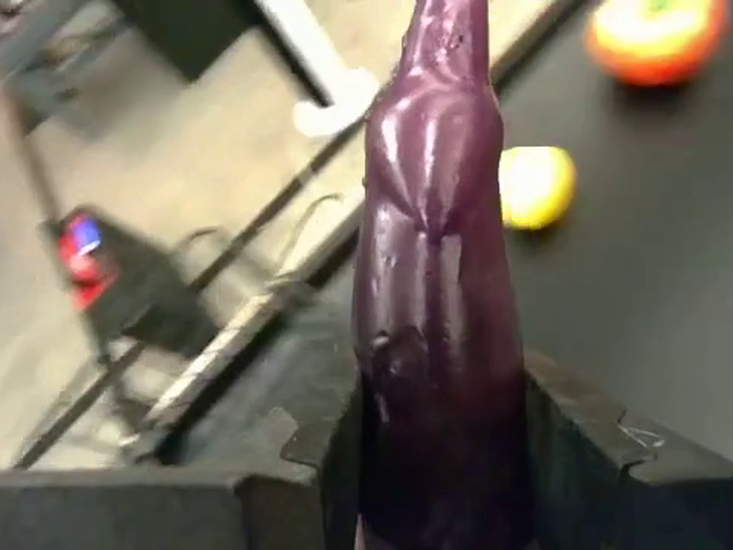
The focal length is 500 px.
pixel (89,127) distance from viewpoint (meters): 2.78
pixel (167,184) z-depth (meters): 2.20
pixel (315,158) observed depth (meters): 1.83
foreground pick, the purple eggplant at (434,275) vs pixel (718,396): purple eggplant at (434,275)
